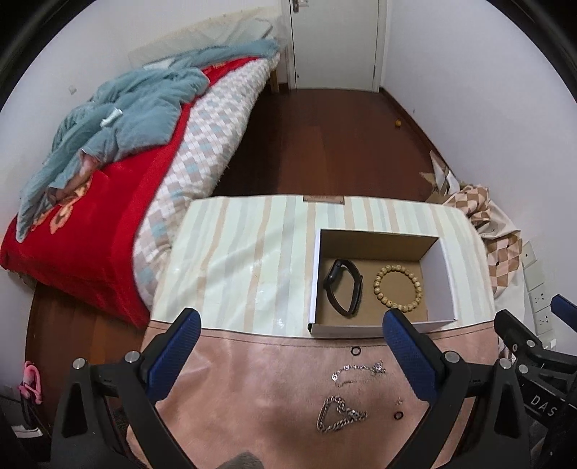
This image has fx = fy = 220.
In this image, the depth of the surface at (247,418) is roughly 21.1cm.
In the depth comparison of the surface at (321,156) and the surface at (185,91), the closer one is the surface at (185,91).
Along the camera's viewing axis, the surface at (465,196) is 58.1cm out.
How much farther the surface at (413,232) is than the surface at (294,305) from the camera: 4.9cm.
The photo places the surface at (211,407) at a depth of 21.7cm.
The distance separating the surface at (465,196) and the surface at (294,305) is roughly 71.8cm.
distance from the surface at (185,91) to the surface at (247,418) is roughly 86.1cm
